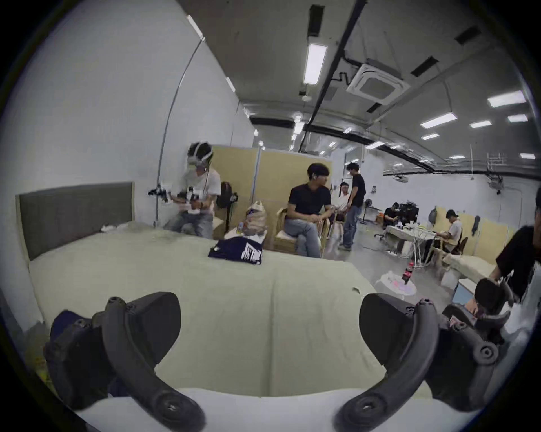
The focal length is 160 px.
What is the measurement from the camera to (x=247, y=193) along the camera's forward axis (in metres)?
2.12

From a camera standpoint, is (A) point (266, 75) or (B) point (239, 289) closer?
(B) point (239, 289)

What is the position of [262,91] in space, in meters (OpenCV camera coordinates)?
(-0.342, -5.575, 5.673)

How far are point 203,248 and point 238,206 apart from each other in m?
1.18

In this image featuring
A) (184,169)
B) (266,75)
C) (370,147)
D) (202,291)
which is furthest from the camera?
(370,147)

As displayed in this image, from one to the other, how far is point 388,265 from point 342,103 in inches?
276.61

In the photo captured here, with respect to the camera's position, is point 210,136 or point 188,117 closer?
point 188,117

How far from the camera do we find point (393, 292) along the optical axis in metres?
0.76

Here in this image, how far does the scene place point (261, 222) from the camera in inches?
79.08

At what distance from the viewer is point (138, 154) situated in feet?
3.78

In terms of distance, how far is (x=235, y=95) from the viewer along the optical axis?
3102 millimetres

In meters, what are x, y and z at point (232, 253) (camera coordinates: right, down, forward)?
(-0.231, 0.225, 0.941)

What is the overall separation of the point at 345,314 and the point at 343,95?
7.66 meters

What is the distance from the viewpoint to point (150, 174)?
4.567ft

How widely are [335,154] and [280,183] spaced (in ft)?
20.76

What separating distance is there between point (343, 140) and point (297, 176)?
6.42 metres

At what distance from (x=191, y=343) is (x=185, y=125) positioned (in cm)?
236.6

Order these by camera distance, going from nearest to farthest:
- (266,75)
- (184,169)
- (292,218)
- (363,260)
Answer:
(292,218), (184,169), (363,260), (266,75)

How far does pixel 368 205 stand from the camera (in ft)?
21.32

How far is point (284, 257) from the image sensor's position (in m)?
1.08

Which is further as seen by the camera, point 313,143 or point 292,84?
point 313,143

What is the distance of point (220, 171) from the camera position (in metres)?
2.06

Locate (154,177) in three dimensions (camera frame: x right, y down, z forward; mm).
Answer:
(-1310, -439, 1464)
